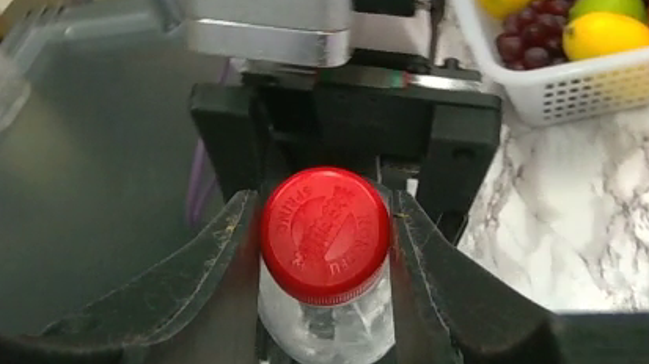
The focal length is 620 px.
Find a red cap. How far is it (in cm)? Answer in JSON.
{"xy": [326, 222], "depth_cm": 13.3}
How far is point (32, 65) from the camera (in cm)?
85.5
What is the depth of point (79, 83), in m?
0.799
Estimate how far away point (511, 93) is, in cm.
51.8
